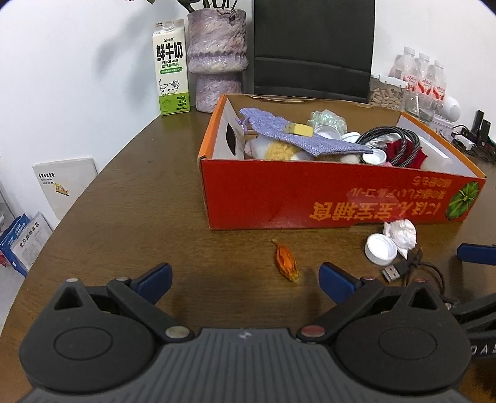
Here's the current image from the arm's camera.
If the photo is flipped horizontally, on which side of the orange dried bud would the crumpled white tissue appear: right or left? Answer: left
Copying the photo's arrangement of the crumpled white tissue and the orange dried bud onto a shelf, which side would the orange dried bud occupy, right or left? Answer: left
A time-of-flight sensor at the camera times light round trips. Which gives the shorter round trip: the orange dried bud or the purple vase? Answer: the orange dried bud
